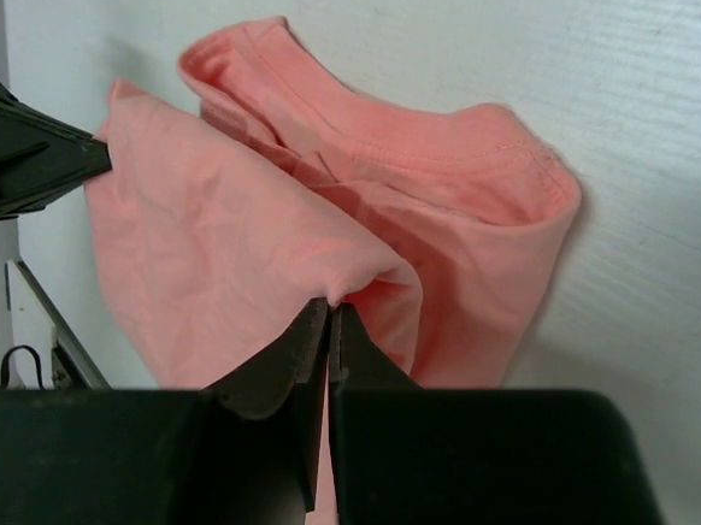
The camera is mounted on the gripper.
Prompt: Compute the depth of the spot at (145, 131) in camera coordinates. In cm, please. Return JSON.
Response: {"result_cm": 25.0}

Prompt: Give me the direct distance from the spot at (135, 330) to the spot at (553, 502). In cm, please. Return JSON.
Response: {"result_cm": 31.2}

Prompt: the depth at the spot at (652, 5) in cm? Return JSON.
Response: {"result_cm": 14.6}

Prompt: From the camera, how far is the spot at (553, 502) in cm? Return JSON.
Response: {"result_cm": 3.0}

Prompt: Measure the straight-line distance from the spot at (243, 341) to the spot at (145, 131). In cm, please. Return JSON.
Response: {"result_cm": 12.4}

Prompt: how far away is the spot at (135, 330) from the camera in this shot
In cm, please. Return JSON.
Response: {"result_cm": 30.1}

